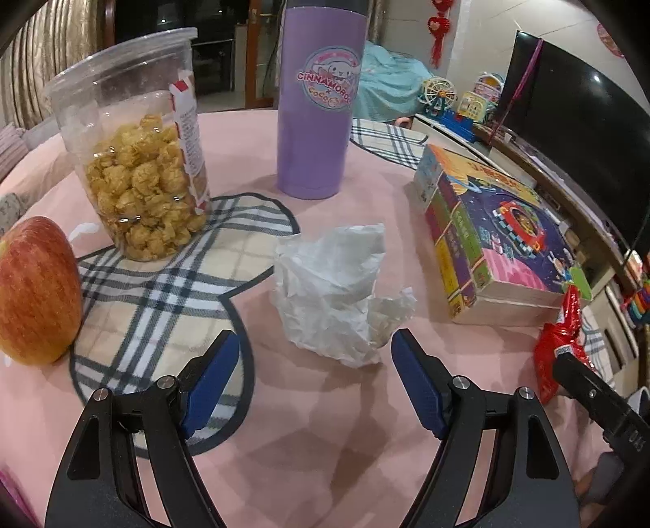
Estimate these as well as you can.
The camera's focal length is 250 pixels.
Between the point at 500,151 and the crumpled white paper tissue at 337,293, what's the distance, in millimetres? 1447
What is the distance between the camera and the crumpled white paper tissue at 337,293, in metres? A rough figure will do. 0.10
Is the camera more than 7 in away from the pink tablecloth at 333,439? no
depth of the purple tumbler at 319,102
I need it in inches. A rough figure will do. 6
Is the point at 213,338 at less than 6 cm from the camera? no
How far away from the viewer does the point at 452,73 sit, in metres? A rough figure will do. 1.18
